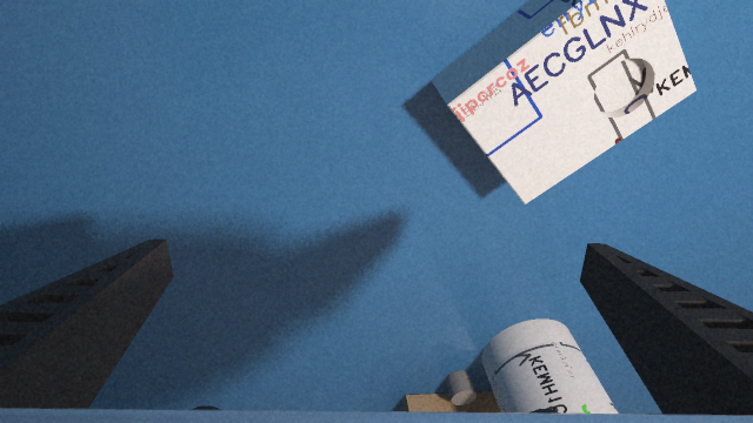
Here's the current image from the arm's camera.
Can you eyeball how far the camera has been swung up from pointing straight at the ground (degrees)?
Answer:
37
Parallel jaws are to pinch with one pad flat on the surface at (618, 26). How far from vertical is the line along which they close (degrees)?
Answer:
0
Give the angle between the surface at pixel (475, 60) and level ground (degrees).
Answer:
90
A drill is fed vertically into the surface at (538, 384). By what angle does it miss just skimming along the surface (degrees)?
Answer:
0
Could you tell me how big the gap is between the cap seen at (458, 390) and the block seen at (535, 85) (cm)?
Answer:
12.9
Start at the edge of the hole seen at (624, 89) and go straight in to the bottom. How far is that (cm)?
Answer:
0.4
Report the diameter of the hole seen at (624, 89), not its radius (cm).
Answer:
2.0
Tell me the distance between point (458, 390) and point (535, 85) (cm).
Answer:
17.6
